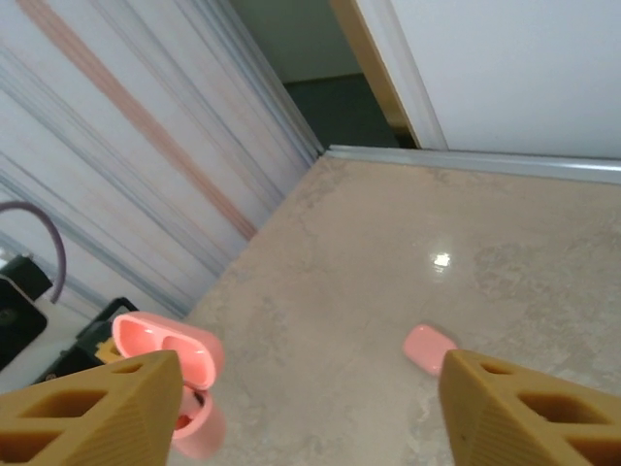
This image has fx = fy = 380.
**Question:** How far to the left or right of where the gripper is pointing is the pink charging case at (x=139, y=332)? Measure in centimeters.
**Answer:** 7.5 centimeters to the left.

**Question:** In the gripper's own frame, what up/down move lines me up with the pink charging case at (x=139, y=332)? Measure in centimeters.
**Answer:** 4.2 centimeters down.

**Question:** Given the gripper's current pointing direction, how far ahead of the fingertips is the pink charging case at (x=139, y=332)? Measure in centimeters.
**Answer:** 5.9 centimeters.

